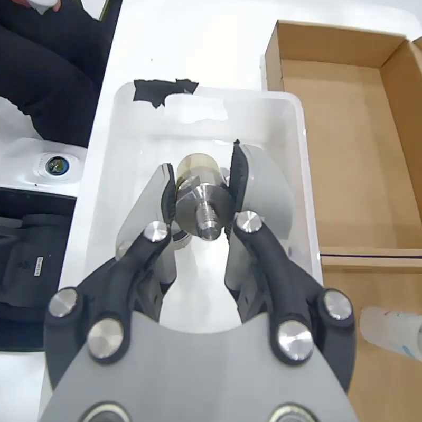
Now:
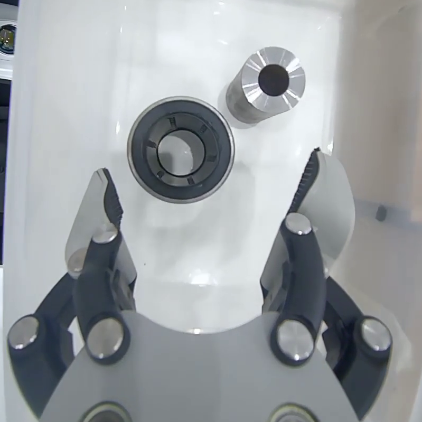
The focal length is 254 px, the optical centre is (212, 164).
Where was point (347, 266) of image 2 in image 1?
hidden
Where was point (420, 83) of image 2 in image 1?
[291, 177]
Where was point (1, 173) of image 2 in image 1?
[28, 269]
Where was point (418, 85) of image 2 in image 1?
[291, 178]
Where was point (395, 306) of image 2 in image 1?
hidden
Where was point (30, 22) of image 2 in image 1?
[104, 165]
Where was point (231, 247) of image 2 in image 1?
[206, 293]
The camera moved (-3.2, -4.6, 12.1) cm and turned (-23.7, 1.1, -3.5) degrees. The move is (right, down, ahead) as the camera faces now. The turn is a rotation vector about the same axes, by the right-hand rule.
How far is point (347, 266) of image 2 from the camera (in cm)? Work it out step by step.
Match in image 1: hidden, so can't triangulate
Depth: about 17.5 cm
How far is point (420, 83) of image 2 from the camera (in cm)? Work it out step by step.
Match in image 1: (291, 177)
Lens distortion: too large to triangulate
Depth: about 12.8 cm
